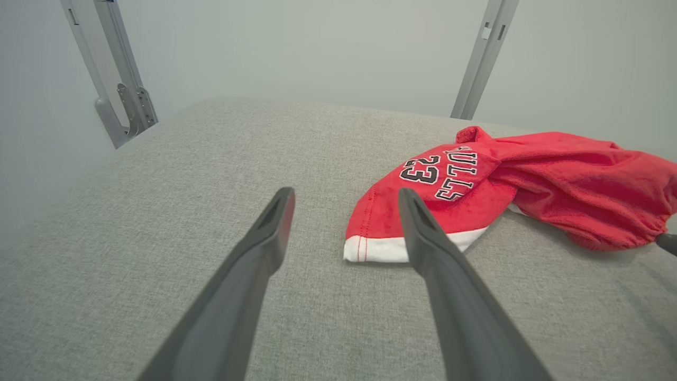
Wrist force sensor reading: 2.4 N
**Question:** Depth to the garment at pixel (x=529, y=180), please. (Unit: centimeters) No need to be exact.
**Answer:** 22 cm

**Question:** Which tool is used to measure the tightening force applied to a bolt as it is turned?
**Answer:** A torque wrench

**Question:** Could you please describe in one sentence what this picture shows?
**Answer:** A red garment with a white hem and the number 23 lies on a grey textured surface, with two dark gripper fingers in the foreground and pale walls behind.

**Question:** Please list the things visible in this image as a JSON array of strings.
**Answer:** ["red garment", "grey textured surface", "gripper fingers", "metal posts", "pale walls"]

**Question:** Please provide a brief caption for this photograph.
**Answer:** Red garment on a grey surface

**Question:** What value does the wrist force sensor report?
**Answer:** The wrist force sensor reports 2.4 N.

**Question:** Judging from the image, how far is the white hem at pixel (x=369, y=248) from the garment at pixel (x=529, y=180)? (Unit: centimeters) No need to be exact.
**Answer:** 15 cm

